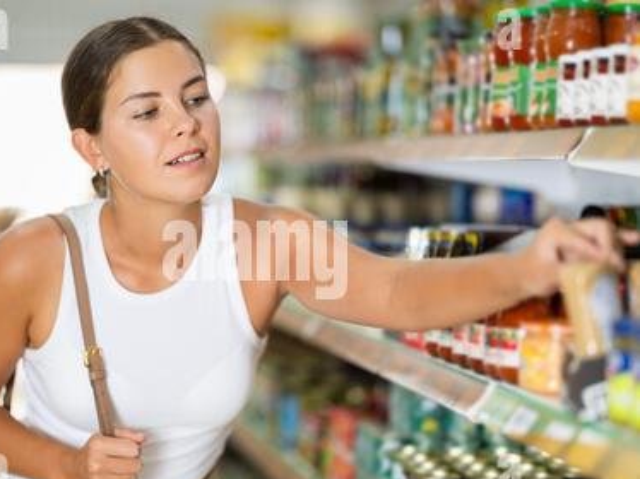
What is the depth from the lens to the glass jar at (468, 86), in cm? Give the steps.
Edges: (469, 38), (466, 133)
True size across the line of sight ≈ 16.9 cm
Size in the image = √((469 − 466)² + (133 − 38)²) = 95 px
Focal length ≈ 1230 px
Distance = focal length × true size ÷ size in the image = 1230 × 16.9 ÷ 95 = 218.8 cm
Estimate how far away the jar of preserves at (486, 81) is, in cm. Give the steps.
Edges: (487, 31), (485, 131)
True size across the line of sight ≈ 16.6 cm
Size in the image = √((487 − 485)² + (131 − 31)²) = 100 px
Distance = focal length × true size ÷ size in the image = 1230 × 16.6 ÷ 100 = 204.2 cm
